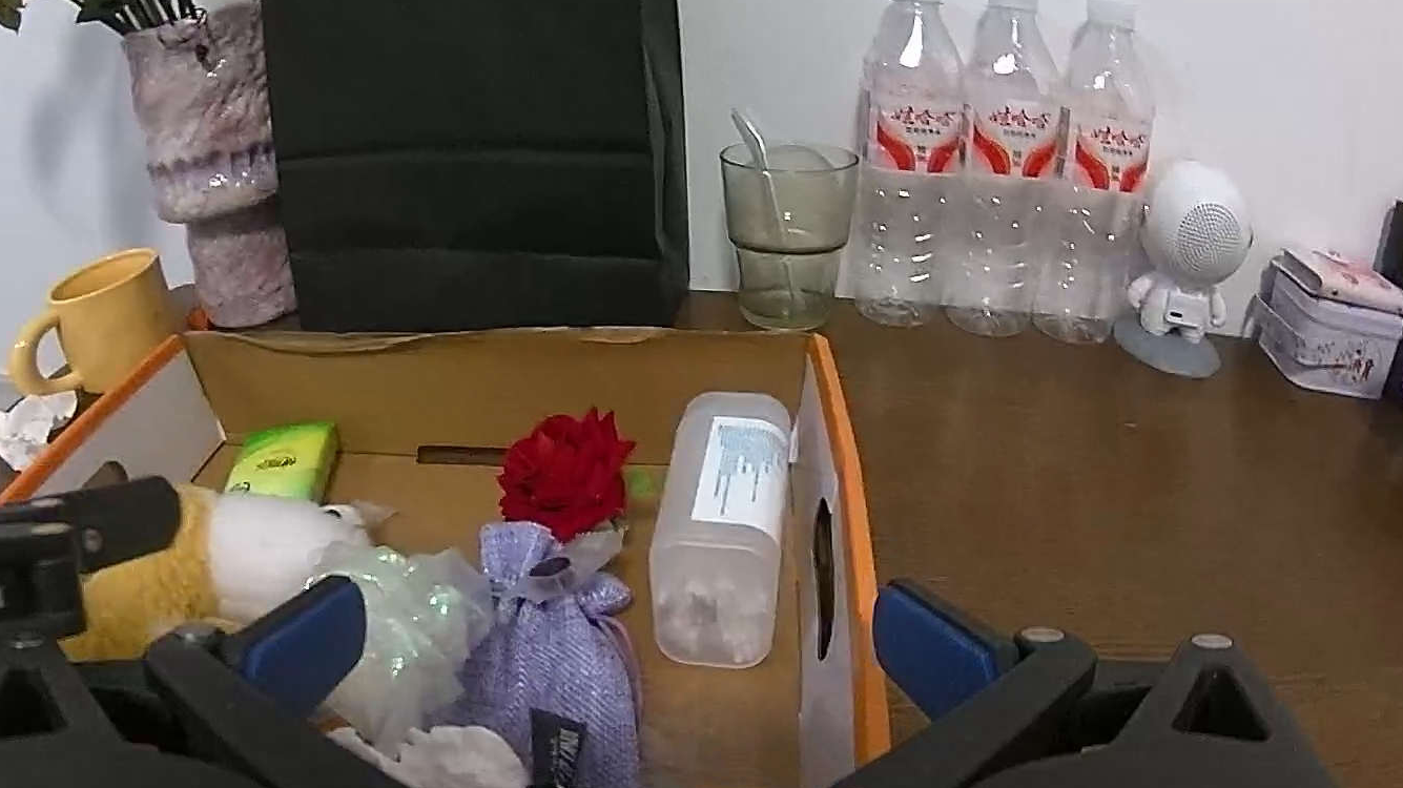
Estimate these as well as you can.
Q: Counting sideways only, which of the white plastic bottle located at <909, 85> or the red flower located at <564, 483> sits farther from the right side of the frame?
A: the red flower
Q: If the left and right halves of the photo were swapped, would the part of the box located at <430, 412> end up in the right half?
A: yes
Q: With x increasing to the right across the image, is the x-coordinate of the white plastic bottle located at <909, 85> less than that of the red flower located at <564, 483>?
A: no
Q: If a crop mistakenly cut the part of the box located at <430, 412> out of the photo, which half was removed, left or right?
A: left
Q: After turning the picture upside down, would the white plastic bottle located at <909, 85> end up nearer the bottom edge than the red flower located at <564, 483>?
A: yes
